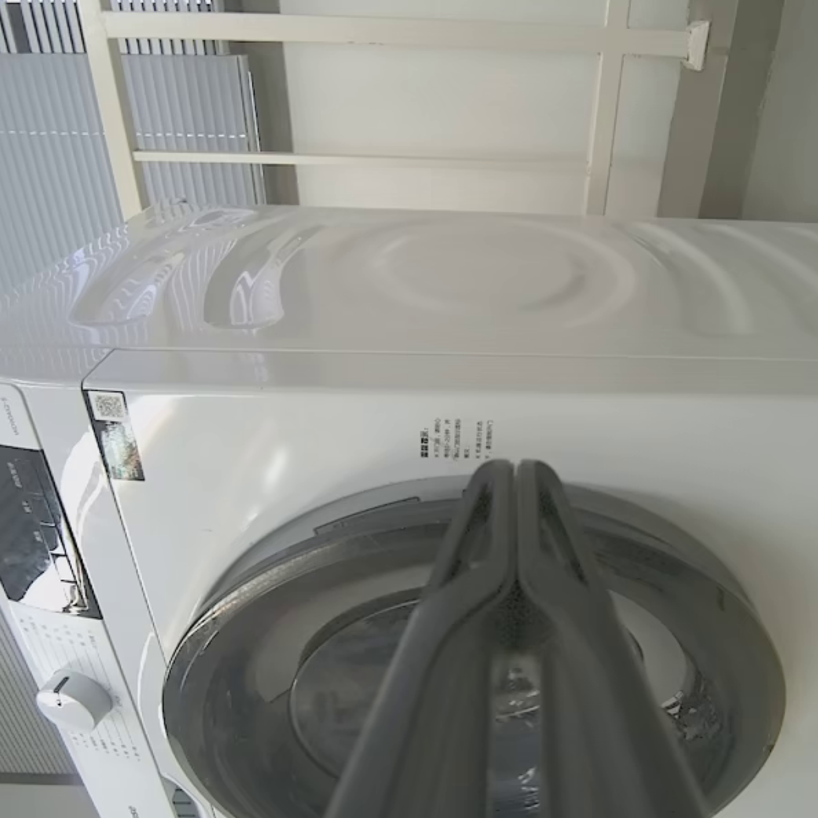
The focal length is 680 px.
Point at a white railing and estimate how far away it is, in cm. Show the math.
Pixel: (106, 24)
Edges: (85, 46), (705, 42)
Size in pixels = √((705 − 85)² + (46 − 42)²) = 620 px
Real size ≈ 89.1 cm
Depth = focal length × real size ÷ size in pixels = 680 × 89.1 ÷ 620 = 97.7 cm
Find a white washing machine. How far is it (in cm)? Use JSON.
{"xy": [216, 409], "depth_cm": 39.5}
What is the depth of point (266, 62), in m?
1.07
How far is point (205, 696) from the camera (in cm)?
44.5
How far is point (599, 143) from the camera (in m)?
1.09
